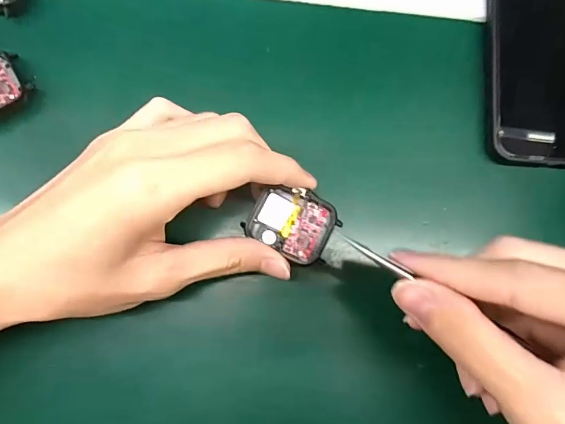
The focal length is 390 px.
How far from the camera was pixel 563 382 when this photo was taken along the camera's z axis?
13.4 cm

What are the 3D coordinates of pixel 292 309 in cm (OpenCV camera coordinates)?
(0.7, 6.5, 25.8)

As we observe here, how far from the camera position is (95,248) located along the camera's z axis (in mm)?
169

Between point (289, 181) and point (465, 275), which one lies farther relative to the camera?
point (289, 181)

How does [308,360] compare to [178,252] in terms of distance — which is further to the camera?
[308,360]

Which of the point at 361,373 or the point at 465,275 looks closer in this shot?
the point at 465,275

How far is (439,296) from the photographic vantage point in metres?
0.154

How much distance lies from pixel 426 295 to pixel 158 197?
0.117 m

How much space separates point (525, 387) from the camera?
0.444 feet

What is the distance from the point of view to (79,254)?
17.0cm

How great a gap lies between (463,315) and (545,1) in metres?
0.215

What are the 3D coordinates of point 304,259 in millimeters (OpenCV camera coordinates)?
(12, 26, 206)

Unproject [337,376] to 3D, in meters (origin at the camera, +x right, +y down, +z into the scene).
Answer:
(0.036, 0.107, 0.250)

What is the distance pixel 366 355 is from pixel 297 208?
0.366 ft

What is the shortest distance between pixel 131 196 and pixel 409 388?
0.639 ft

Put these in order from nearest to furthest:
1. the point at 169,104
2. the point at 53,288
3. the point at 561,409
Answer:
1. the point at 561,409
2. the point at 53,288
3. the point at 169,104

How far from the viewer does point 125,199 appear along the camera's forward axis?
6.45 inches

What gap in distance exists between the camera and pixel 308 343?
25.6cm

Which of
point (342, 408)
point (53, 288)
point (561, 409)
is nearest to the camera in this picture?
point (561, 409)

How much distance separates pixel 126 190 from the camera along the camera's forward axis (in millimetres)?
162

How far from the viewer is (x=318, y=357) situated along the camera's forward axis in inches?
9.99
